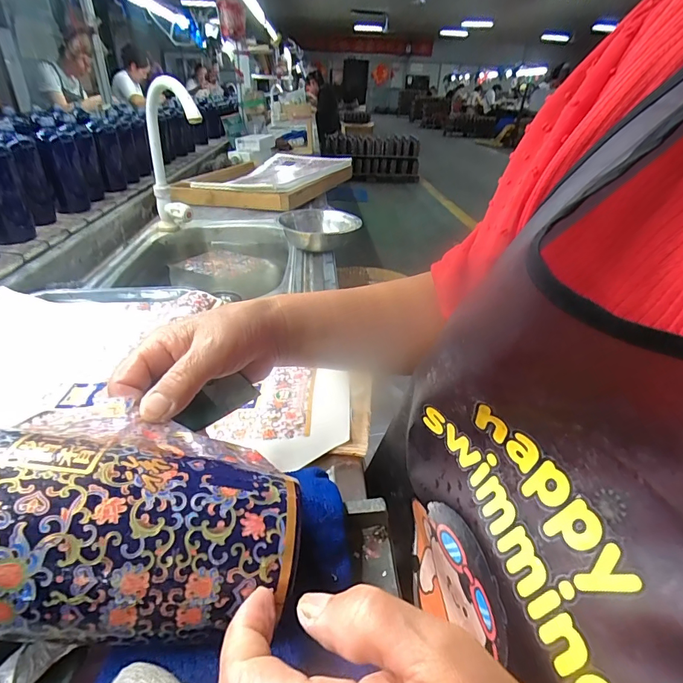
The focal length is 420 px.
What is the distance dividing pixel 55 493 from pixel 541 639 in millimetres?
204

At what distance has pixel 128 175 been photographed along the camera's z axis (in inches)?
48.55

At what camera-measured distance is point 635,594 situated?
5.72 inches

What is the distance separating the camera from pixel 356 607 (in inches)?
5.98

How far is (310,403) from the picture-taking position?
40.7 centimetres

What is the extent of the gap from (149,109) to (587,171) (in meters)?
0.944

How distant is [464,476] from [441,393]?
4.8 cm

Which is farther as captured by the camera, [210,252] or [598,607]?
[210,252]

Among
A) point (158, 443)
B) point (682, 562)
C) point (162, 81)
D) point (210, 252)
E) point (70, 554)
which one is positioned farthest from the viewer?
point (210, 252)

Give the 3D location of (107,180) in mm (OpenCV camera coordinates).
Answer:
(-629, -433, 1123)

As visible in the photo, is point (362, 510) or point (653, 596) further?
point (362, 510)

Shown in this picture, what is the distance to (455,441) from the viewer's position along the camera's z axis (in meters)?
0.238

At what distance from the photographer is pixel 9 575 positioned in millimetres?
158

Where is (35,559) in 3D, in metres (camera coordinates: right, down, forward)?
(-0.117, 0.083, 0.160)

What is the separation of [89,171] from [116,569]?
1161 mm

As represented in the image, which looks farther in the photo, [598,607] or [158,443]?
[158,443]

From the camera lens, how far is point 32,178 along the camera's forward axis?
86.6 centimetres

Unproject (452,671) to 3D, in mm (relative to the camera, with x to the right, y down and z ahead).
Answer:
(35, 105, 134)

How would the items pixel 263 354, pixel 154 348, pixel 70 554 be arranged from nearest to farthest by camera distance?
1. pixel 70 554
2. pixel 154 348
3. pixel 263 354

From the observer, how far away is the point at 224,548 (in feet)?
0.586

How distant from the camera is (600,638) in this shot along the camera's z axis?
14.9 centimetres

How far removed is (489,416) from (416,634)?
10.1 centimetres
